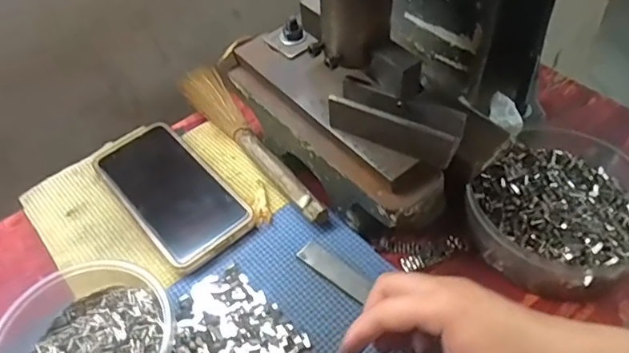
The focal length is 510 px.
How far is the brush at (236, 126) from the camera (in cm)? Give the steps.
Edges: (191, 70), (313, 223)
True span across the line of sight ≈ 17.7 cm
Span in the image = sqrt((313 - 191)^2 + (223 - 70)^2) = 196 px
Distance = focal length * true span / span in the image = 510 * 17.7 / 196 = 46.1 cm
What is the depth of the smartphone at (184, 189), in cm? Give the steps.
Edges: (128, 134), (222, 252)
True span across the line of sight ≈ 12.9 cm
Span in the image = sqrt((222 - 128)^2 + (252 - 134)^2) = 151 px
Distance = focal length * true span / span in the image = 510 * 12.9 / 151 = 43.6 cm
